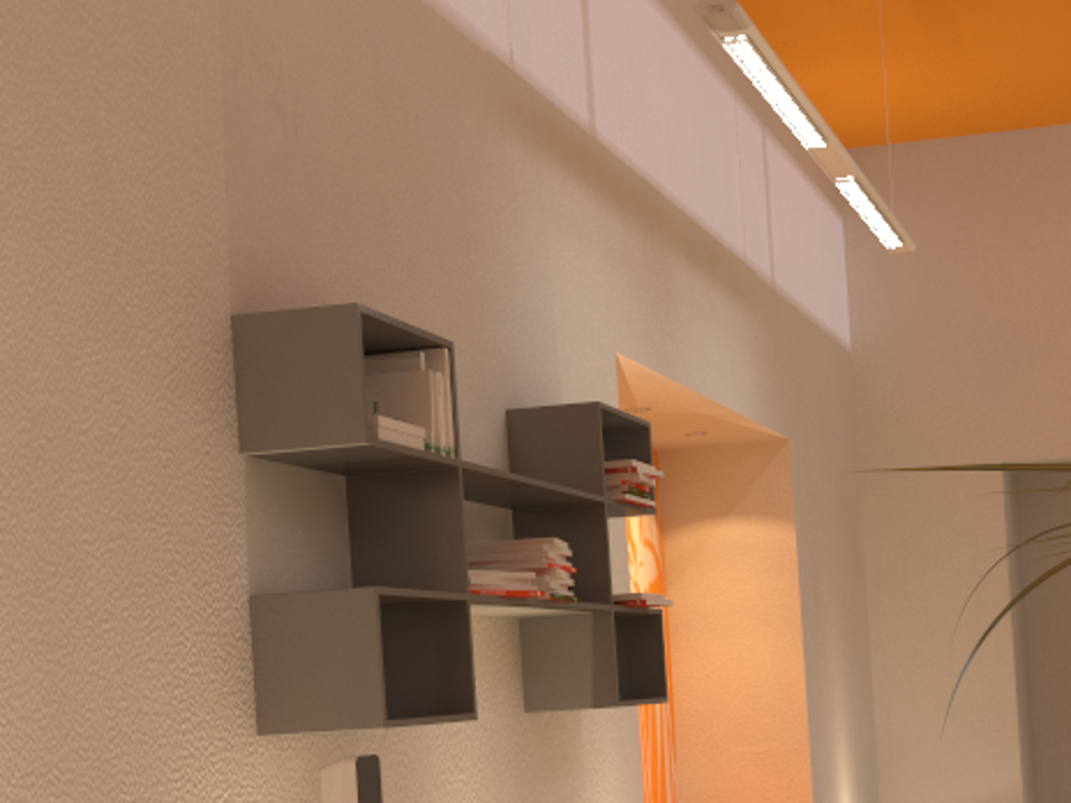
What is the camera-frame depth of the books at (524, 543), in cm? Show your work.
Opposite edges: (468, 544), (570, 547)
Real size across the view ≈ 24.4 cm
Size in pixels = sqrt((570 - 468)^2 + (547 - 544)^2) = 102 px
Focal length ≈ 2050 px
Distance = focal length * real size / size in pixels = 2050 * 24.4 / 102 = 490.4 cm
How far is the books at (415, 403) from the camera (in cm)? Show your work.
Opposite edges: (438, 347), (438, 453)
Real size across the view ≈ 21.9 cm
Size in pixels = 453 - 347 = 106 px
Distance = focal length * real size / size in pixels = 2050 * 21.9 / 106 = 423.5 cm
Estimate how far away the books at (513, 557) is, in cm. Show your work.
Opposite edges: (468, 556), (571, 559)
Real size across the view ≈ 24.4 cm
Size in pixels = sqrt((571 - 468)^2 + (559 - 556)^2) = 103 px
Distance = focal length * real size / size in pixels = 2050 * 24.4 / 103 = 485.6 cm
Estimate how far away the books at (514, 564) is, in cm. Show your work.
Opposite edges: (468, 562), (574, 563)
Real size across the view ≈ 25.1 cm
Size in pixels = sqrt((574 - 468)^2 + (563 - 562)^2) = 106 px
Distance = focal length * real size / size in pixels = 2050 * 25.1 / 106 = 485.4 cm
